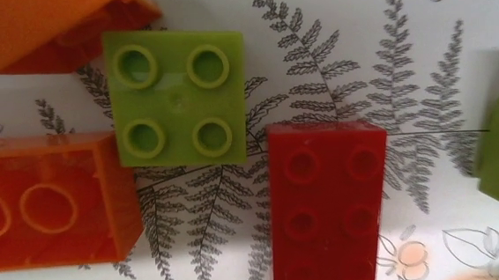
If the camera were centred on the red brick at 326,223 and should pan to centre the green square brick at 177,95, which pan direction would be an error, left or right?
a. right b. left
a
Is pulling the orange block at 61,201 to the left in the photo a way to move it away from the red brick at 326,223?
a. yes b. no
a
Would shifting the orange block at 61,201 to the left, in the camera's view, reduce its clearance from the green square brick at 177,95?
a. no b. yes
a
